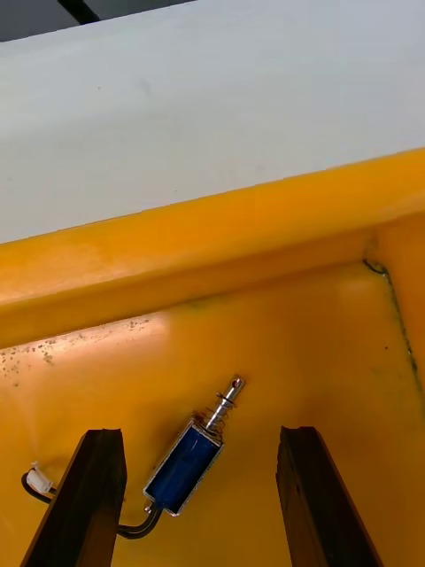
Q: Estimate, in the real 3D scene, the distance from the point at 21,278 to the point at 159,249. (Unit: millimetres) Answer in a sentence.
A: The point at 21,278 and the point at 159,249 are 31 mm apart.
Q: How far from the camera would you say the point at 148,393 is in millimetres? Answer in a sentence.
A: The point at 148,393 has a depth from the camera of 138 mm.
Q: what depth is the point at 242,198 at
(Unit: millimetres) Answer in a sentence.
A: The point at 242,198 appears at a camera distance of 79 mm.
